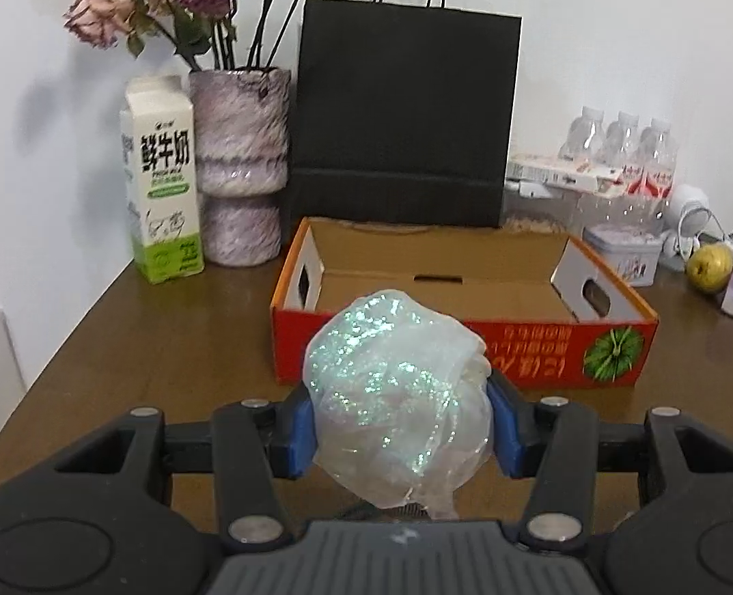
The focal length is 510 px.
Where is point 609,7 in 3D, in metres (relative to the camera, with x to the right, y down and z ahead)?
(0.348, -0.418, 0.590)

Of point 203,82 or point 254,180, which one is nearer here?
point 203,82

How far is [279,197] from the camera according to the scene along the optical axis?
0.626 metres

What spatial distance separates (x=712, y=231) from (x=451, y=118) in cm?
51.7

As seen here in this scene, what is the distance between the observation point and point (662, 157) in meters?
0.664

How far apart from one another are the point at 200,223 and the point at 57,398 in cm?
31.7

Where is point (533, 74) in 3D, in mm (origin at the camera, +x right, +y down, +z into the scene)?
(233, -312, 639)

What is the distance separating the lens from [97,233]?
2.352 feet

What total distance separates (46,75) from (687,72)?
3.271 ft

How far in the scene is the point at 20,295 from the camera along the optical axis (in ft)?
2.492

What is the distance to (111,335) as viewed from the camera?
1.527ft

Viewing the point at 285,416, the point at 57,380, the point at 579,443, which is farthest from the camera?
the point at 57,380

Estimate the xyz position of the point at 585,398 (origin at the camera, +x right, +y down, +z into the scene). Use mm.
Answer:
(189, 91, 410)

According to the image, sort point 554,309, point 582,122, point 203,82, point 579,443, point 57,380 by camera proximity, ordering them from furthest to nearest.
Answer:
point 582,122, point 554,309, point 203,82, point 57,380, point 579,443

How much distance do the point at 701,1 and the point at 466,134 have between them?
493 millimetres

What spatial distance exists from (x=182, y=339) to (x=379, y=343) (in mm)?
386

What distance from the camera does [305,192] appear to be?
59.2 centimetres

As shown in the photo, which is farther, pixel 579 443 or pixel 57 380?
pixel 57 380

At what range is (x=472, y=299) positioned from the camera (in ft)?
1.905

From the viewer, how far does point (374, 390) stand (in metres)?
0.125

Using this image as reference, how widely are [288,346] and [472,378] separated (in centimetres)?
28.6

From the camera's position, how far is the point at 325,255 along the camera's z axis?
60.7 centimetres
